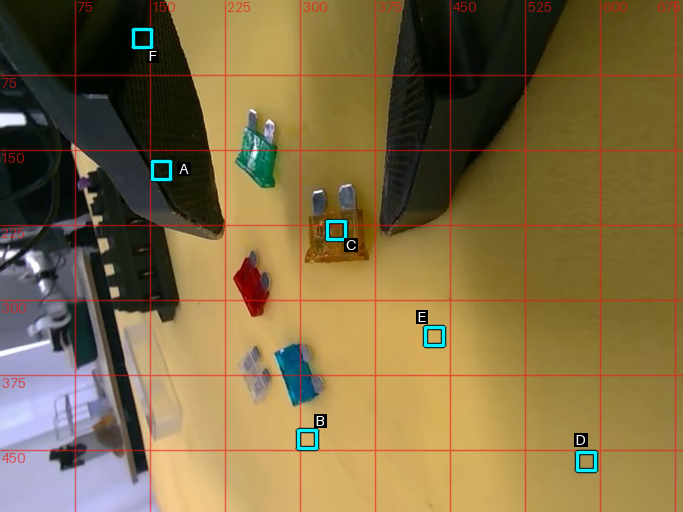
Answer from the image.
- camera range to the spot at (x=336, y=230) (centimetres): 10.5
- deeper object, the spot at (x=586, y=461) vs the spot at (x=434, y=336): spot at (x=434, y=336)
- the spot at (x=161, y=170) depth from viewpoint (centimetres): 6.7
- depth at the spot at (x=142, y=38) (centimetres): 6.2
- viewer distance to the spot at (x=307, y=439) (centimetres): 14.9
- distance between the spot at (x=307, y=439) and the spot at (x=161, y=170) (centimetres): 11.5
